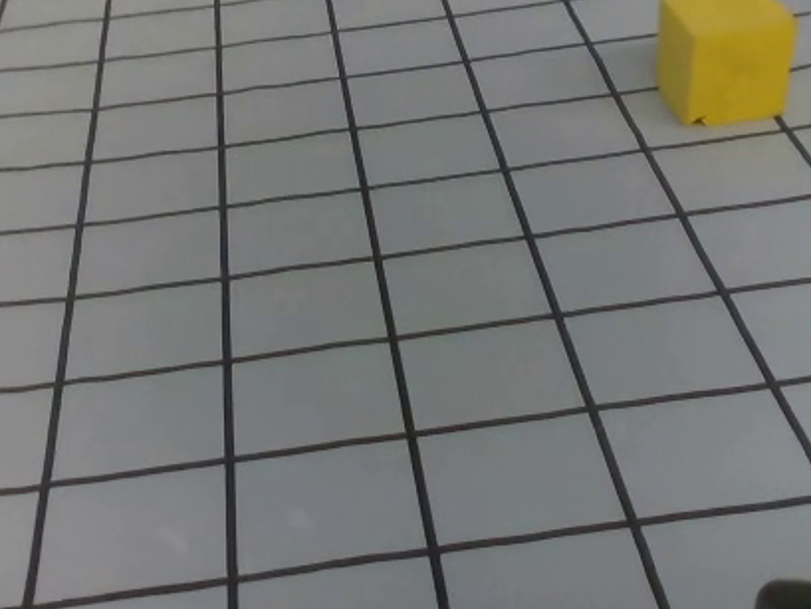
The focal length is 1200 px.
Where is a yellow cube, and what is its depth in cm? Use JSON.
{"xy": [726, 50], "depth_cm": 43.0}
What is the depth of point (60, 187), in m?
0.451
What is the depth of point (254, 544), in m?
0.308
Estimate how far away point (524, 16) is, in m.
0.535
